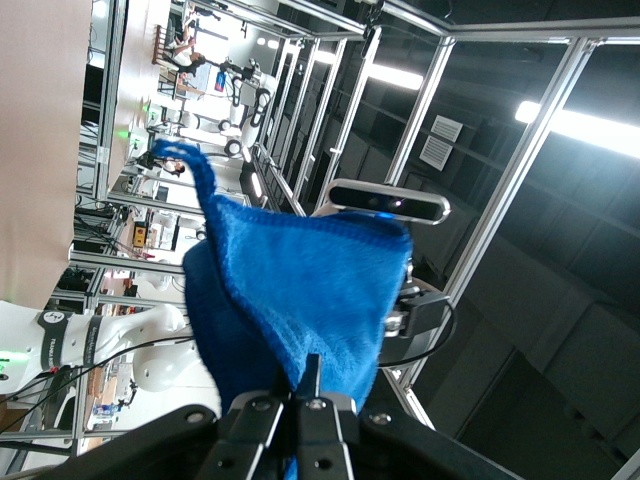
* **range delta the spot at (25, 114) minus the spot at (372, 377):** 0.612 m.
* **farther target (the spot at (139, 43), the spot at (31, 87)):** The spot at (139, 43).
* **camera range to the spot at (209, 252):** 0.169 m.
* **camera depth of the spot at (264, 305):** 0.163 m.
* **estimated depth of the spot at (146, 53):** 2.354 m.
